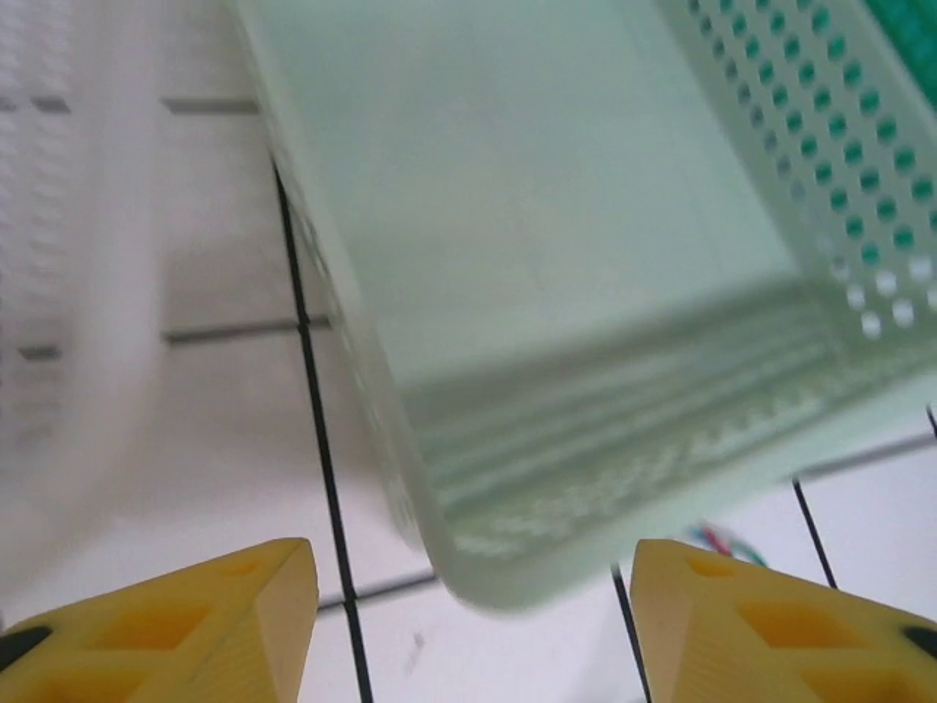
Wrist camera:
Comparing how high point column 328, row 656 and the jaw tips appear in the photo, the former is lower.
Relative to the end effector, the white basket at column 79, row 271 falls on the left.
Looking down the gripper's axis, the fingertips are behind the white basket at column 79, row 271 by 12.3 cm.
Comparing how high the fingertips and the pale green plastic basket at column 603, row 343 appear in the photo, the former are lower.
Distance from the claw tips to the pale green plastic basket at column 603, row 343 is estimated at 17.2 cm.
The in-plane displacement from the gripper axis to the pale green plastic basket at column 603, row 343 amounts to 5.8 cm right and 3.5 cm down.
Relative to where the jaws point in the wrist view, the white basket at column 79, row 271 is 0.9 cm up.
